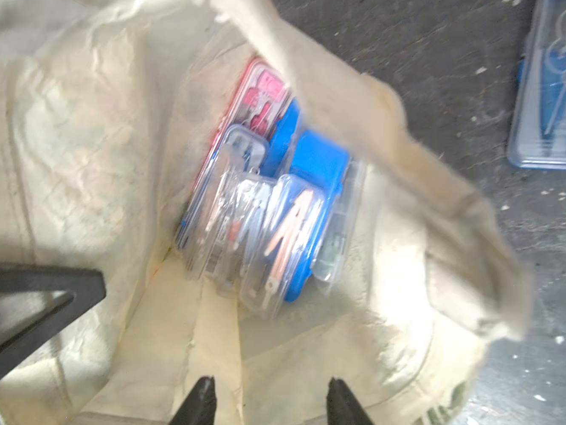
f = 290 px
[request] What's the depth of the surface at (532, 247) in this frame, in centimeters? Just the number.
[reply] 23.8
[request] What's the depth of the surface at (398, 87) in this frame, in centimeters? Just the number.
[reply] 29.5
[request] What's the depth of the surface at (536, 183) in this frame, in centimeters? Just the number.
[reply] 23.9
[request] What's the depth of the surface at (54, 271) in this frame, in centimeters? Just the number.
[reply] 13.4
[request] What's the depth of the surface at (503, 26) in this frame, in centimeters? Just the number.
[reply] 25.6
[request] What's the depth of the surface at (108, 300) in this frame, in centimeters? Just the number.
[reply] 16.9
